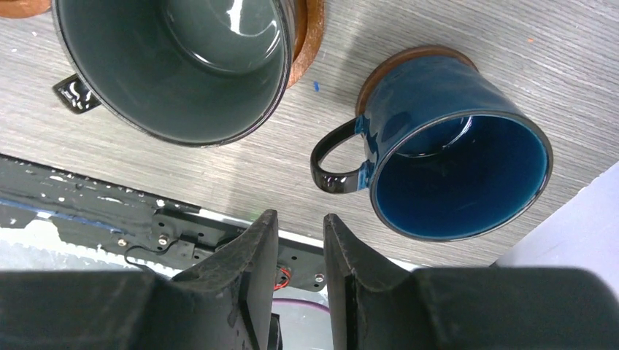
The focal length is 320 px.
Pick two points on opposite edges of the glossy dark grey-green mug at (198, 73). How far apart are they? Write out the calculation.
Real size ≈ 8.9 cm
Edges: (77, 73), (290, 73)
Apparent size = 290 − 77 = 213 px
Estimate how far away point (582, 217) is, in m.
0.298
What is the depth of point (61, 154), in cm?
27.9
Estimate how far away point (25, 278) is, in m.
0.032
